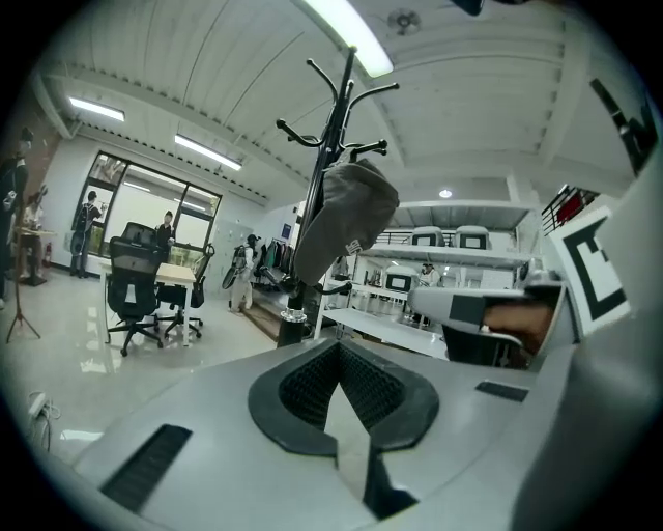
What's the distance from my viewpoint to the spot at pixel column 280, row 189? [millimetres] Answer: 3379
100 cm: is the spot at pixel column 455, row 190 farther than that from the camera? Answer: yes
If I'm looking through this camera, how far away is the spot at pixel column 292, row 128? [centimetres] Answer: 163.0
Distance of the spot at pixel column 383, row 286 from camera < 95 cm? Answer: no
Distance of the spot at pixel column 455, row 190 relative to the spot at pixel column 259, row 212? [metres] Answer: 4.395
